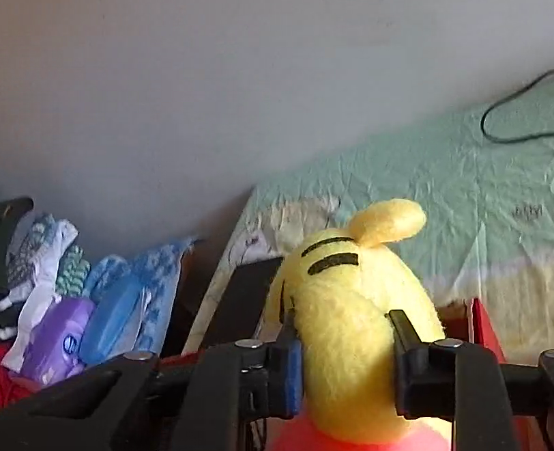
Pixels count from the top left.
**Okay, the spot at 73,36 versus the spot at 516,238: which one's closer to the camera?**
That's the spot at 516,238.

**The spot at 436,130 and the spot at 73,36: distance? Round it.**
21 inches or so.

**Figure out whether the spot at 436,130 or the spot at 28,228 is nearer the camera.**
The spot at 436,130 sits closer.

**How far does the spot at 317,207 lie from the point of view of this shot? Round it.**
The depth is 25 inches.

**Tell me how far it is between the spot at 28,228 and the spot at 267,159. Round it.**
Approximately 17 inches.

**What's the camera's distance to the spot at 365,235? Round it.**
The depth is 6 inches.

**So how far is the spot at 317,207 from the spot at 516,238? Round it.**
11 inches

